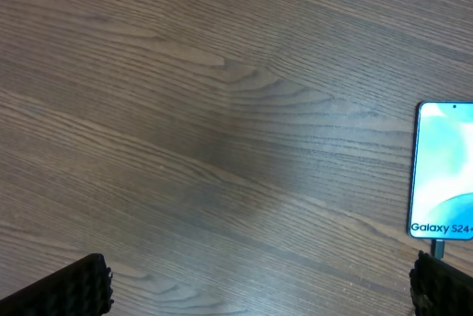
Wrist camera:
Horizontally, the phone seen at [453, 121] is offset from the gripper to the right.
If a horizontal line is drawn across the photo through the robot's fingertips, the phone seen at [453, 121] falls above it.
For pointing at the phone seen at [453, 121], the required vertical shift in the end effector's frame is down.
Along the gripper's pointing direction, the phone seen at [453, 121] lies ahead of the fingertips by 9.7 in.
